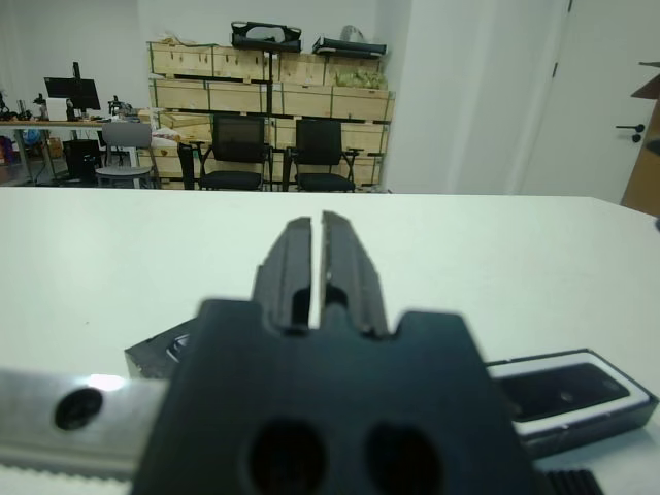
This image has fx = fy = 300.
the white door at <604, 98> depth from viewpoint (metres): 2.01
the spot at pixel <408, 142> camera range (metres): 2.63
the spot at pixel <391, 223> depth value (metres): 0.50
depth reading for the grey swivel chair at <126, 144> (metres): 2.36
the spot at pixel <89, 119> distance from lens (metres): 3.08
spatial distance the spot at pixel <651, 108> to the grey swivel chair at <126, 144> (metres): 3.55
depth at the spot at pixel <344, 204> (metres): 0.59
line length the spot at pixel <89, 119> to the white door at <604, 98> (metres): 4.41
